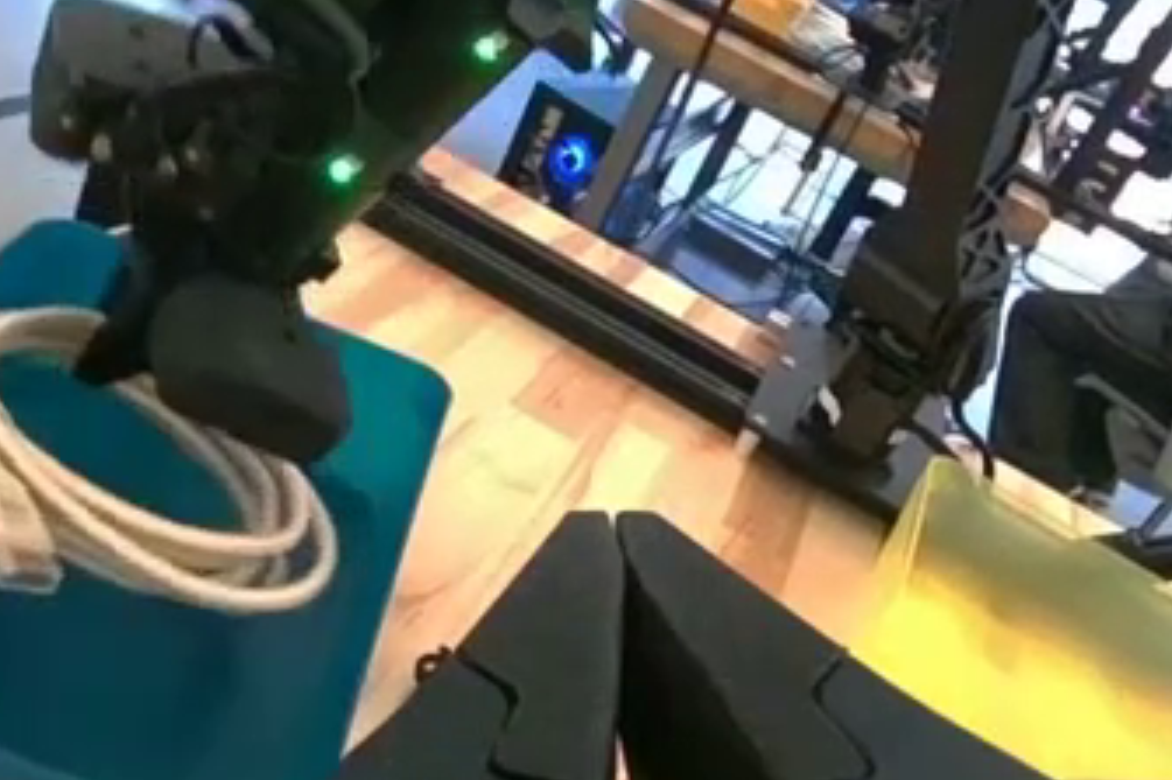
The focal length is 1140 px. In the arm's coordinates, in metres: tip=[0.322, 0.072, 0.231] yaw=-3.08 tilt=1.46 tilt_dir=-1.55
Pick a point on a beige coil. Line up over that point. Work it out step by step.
Beige coil: at (106, 449)
Going straight down, the gripper lands: below the picture
Error right in the picture ≈ -0.110 m
Error up in the picture ≈ 0.312 m
Picture right, in the arm's axes = (cos(yaw), sin(yaw)) = (cos(-3.08), sin(-3.08)) = (-0.998, -0.062)
Picture up, in the arm's axes = (-sin(yaw), cos(yaw)) = (0.062, -0.998)
Move = error right × picture right + error up × picture up = -0.110 × (-0.998, -0.062) + 0.312 × (0.062, -0.998) = (0.129, -0.305) m
Target = tip + move = (0.322, 0.072) + (0.129, -0.305) = (0.451, -0.233) m
Length of the move = √(0.129² + (-0.305)²) = 0.331 m
Lined up before the move (within 0.02 m)? 0.331 ≥ 0.02, so no
